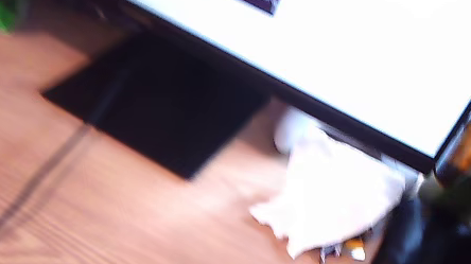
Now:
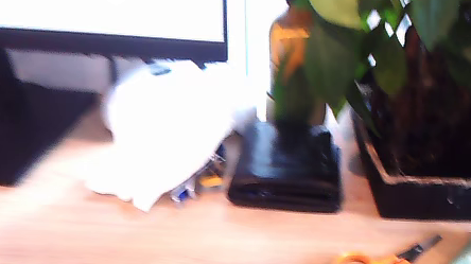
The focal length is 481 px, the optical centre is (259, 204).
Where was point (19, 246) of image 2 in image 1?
[185, 254]
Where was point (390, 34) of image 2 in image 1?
out of view
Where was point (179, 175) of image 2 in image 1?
[333, 237]
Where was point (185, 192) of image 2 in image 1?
[332, 252]
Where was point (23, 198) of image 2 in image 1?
[192, 198]
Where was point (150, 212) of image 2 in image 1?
[296, 260]
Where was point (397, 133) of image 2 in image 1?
out of view
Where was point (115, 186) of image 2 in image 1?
[276, 221]
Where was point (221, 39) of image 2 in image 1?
[434, 155]
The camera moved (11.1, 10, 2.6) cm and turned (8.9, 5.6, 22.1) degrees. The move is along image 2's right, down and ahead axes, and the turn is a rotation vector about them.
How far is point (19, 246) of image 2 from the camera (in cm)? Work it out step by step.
Match in image 1: (185, 254)
Lens distortion: small
Corrected for the turn = (185, 254) rotated by (-8.9, -5.6, -22.1) degrees = (174, 366)
Disparity in x = 174 − 19 = 155 px
Pixels from centre = 174 − 259 = -85 px
Depth = (focal length × move right − pixels from centre × move ahead) ÷ disparity = (481 × 11.1 − (-85) × 2.6) ÷ 155 = (5339.1 − (-221)) ÷ 155 = 5560.1 ÷ 155 = 35.9 cm
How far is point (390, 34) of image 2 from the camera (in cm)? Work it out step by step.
Match in image 1: out of view, so can't triangulate
Depth ≈ 33.8 cm
